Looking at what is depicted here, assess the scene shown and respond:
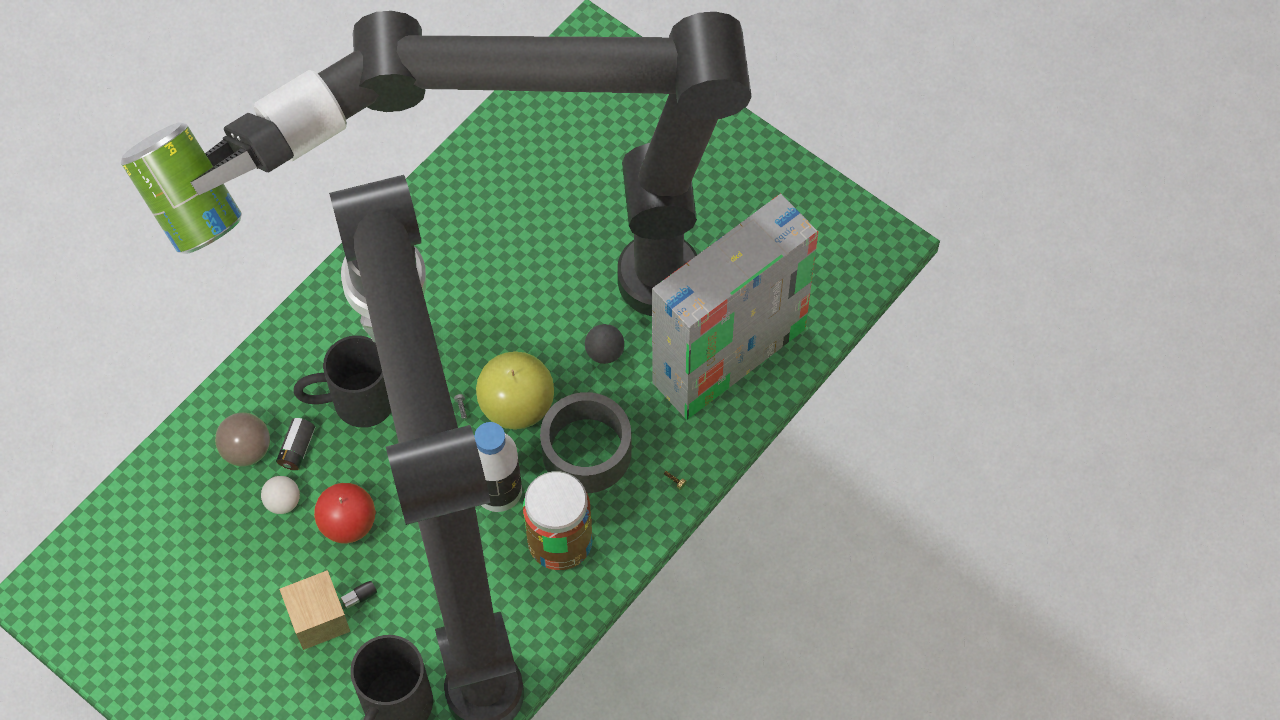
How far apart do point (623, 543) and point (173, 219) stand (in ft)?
1.863

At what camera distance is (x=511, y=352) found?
237.0 cm

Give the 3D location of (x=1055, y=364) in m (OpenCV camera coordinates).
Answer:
(0.594, 0.006, 3.218)

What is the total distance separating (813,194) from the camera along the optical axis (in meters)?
2.523

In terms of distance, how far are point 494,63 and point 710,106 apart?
22.4 centimetres

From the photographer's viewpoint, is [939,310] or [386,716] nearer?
[386,716]

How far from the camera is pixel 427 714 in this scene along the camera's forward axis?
225.2cm

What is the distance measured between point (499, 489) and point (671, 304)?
271 millimetres

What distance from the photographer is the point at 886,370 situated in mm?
3215

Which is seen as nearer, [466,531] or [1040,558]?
[466,531]

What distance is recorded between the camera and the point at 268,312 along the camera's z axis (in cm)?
326.2

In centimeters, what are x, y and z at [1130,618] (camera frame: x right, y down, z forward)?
(66.4, 35.0, 305.0)

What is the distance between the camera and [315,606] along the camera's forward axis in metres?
2.259

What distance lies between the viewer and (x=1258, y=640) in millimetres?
3035

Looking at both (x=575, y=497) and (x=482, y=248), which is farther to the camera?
(x=482, y=248)

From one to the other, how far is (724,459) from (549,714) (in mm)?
745

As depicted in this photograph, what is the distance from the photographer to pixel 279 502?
2.327 metres

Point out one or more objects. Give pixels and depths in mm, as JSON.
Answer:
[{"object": "box", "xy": [732, 306], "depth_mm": 2242}]
